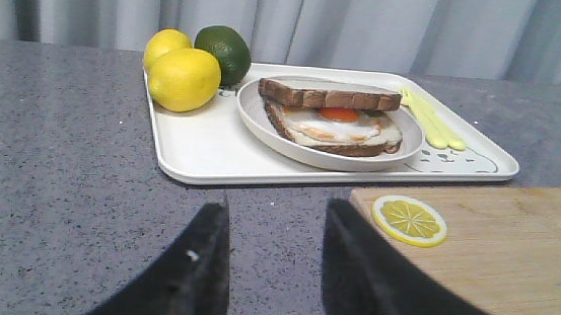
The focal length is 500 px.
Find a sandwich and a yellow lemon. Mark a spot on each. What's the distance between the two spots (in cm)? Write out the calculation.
Sandwich: at (331, 116), depth ≈ 50.5 cm
Yellow lemon: at (185, 78), depth ≈ 49.3 cm
Difference across the image ≈ 15.1 cm
Depth difference = 50.5 - 49.3 = 1.2 cm
Straight-line distance = √(difference across the image² + depth difference²) = √(15.1² + 1.2²) = 15.1 cm
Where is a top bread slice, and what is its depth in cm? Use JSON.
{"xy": [290, 91], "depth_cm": 48.1}
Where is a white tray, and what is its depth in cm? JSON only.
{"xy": [205, 145], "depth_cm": 47.2}
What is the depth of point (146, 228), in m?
0.35
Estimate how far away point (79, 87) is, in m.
0.54
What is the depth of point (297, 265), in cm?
34.8
